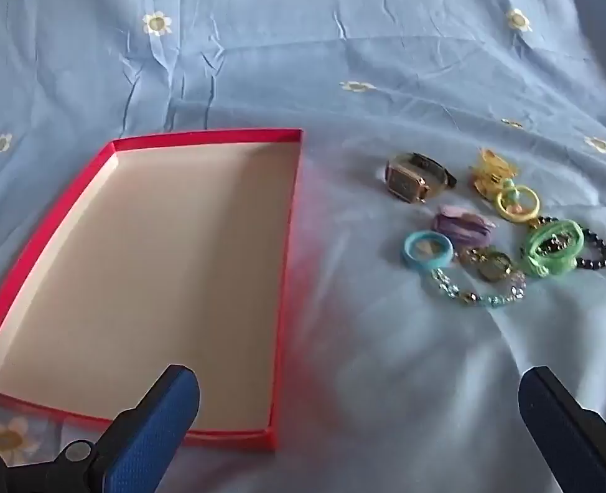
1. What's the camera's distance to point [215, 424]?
7.0 inches
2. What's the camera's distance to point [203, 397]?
7.5 inches
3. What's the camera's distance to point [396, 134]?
14.9 inches
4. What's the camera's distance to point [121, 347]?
8.5 inches
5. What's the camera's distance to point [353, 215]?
11.7 inches
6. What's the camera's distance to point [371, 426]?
6.4 inches
